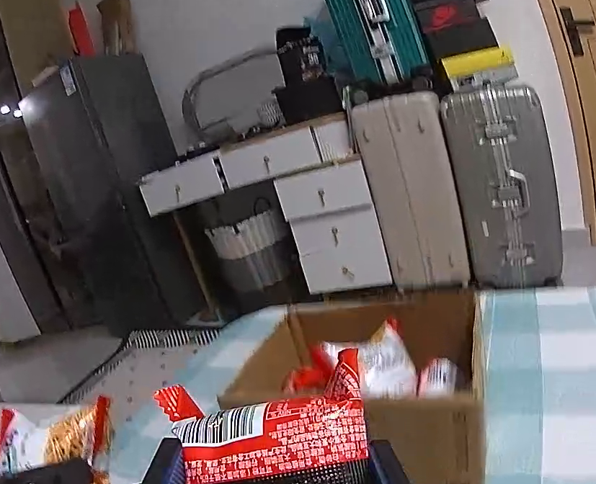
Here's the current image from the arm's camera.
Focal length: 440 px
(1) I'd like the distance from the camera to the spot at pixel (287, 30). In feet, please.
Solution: 5.6 ft
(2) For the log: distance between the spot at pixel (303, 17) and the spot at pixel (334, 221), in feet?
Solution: 3.5 ft
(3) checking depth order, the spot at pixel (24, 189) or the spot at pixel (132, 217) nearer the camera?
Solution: The spot at pixel (132, 217)
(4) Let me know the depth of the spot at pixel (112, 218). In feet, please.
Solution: 7.0 ft
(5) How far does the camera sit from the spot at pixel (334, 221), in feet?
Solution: 5.9 ft
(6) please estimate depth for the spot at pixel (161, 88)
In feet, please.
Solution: 7.8 ft
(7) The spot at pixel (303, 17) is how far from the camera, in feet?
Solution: 6.6 ft
